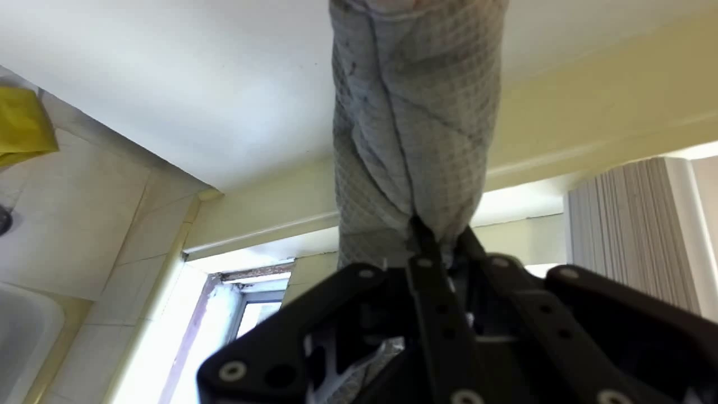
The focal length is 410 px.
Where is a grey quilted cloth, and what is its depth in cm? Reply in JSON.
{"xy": [417, 46], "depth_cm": 12.4}
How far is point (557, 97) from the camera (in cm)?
28.9
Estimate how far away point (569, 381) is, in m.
0.074
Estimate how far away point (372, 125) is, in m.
0.143
